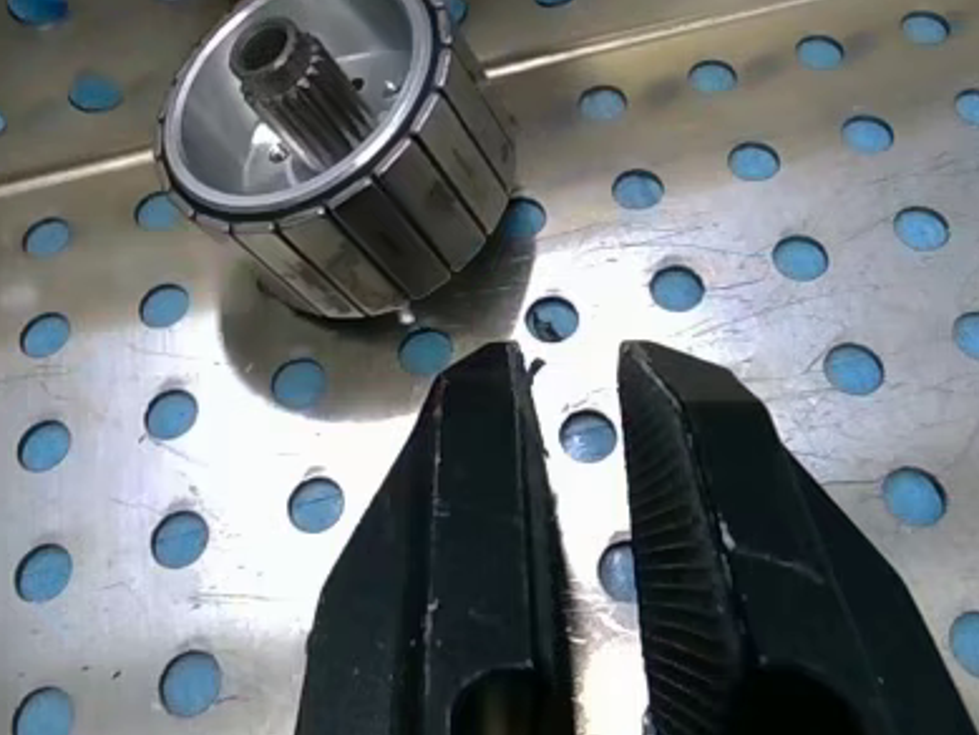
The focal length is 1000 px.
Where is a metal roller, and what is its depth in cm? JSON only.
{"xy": [333, 139], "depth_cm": 9.8}
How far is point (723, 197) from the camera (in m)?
0.119
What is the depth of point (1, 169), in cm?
12.6
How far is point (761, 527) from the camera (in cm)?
6.9
